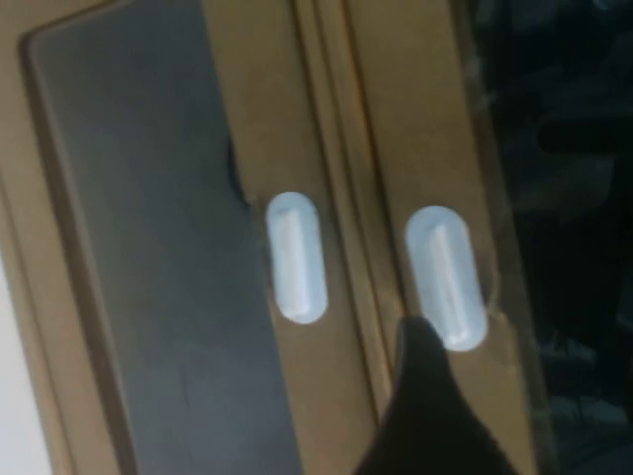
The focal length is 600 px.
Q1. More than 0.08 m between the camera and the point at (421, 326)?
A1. yep

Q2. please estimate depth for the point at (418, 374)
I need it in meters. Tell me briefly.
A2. The scene depth at the point at (418, 374) is 0.089 m.

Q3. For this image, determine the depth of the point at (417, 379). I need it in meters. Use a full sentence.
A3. The distance from the camera to the point at (417, 379) is 0.088 m.

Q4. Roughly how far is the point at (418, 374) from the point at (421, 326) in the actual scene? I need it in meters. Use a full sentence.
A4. distance from the point at (418, 374) to the point at (421, 326) is roughly 0.020 m

